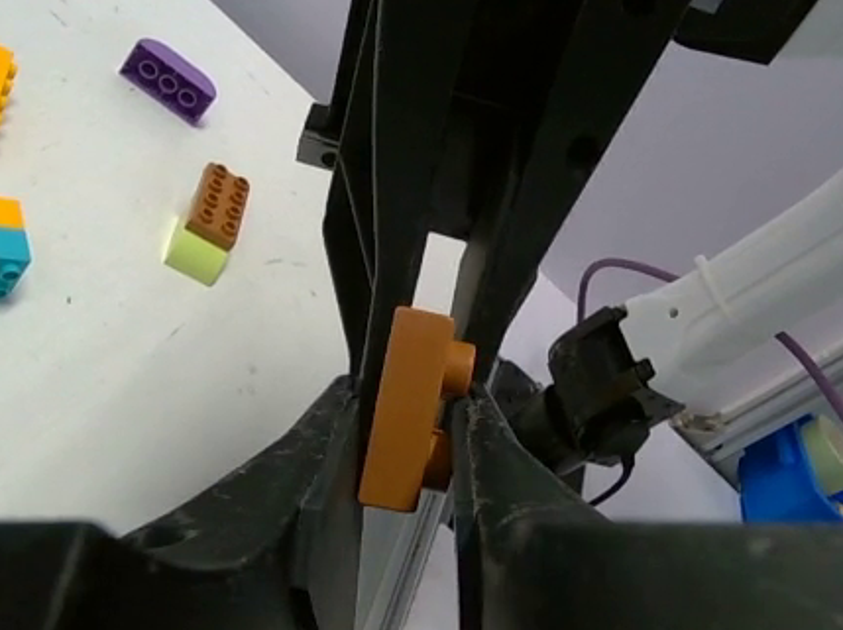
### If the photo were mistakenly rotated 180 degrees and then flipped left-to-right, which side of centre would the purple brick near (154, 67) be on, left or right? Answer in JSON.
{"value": "left"}

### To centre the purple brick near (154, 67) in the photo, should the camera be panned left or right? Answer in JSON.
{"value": "left"}

